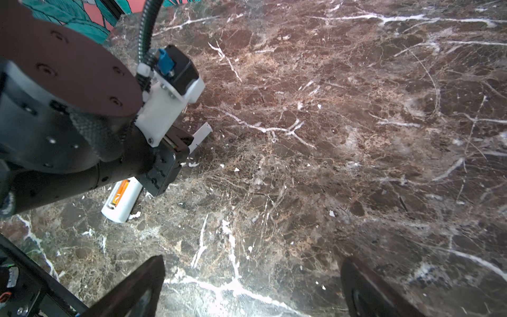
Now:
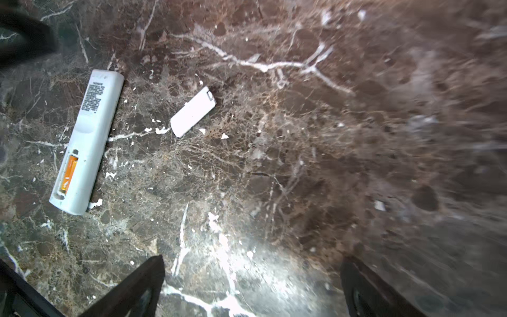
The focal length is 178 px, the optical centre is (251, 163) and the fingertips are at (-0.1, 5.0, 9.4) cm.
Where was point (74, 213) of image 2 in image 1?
[119, 220]
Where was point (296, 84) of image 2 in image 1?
[283, 140]
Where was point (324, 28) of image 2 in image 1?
[299, 111]
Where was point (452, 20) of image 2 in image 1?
[364, 114]
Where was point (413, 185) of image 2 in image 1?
[350, 201]
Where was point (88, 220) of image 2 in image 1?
[126, 228]
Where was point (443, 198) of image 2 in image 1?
[366, 208]
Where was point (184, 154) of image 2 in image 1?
[208, 180]
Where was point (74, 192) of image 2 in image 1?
[123, 204]
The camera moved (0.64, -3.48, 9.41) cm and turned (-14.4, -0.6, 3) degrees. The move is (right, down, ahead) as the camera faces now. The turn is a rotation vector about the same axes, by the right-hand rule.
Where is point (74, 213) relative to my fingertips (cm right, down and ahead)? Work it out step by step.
Same point in image 1: (119, 220)
Lens distortion: small
Corrected for the turn = (119, 220) rotated by (14.4, 0.6, -3) degrees = (130, 180)
Parallax in x = 130 - 74 = 56 px
Pixels from centre = 130 - 251 = -121 px
Depth = (focal length × move right - pixels from centre × move ahead) / parallax = (178 × 0.64 - (-121) × 9.41) / 56 = (113.92 - (-1138.61)) / 56 = 1252.53 / 56 = 22.4 cm
Right of the camera ≈ -22.3 cm
Down from the camera ≈ 5.8 cm
Offset = (right, down, depth) - fingertips = (-22.3, 5.8, 22.4) - (-0.1, 5.0, 9.4) = (-22.2, 0.8, 13.0) cm
Between the fingers? no
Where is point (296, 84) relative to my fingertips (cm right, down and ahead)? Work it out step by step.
Same point in image 1: (283, 140)
Lens distortion: small, but non-square pixels can throw off triangulation
Estimated depth ≈ 17.1 cm
Right of the camera ≈ 4.3 cm
Down from the camera ≈ -7.2 cm
Offset = (right, down, depth) - fingertips = (4.3, -7.2, 17.1) - (-0.1, 5.0, 9.4) = (4.4, -12.2, 7.7) cm
Between the fingers? no
